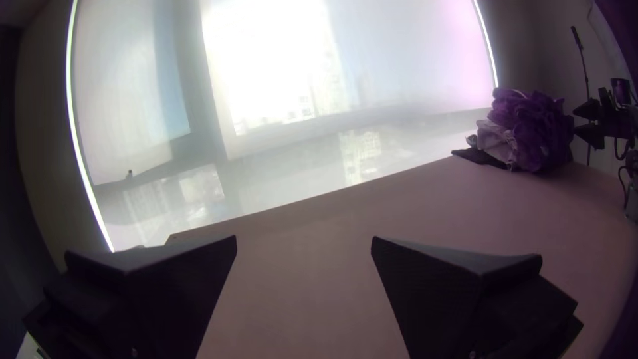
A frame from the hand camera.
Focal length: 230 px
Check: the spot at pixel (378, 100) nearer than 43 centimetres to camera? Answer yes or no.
No.
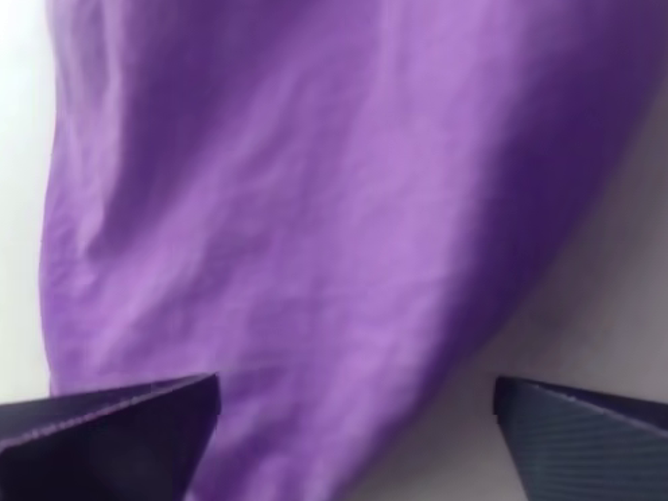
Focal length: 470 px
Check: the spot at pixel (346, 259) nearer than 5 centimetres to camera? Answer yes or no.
No.
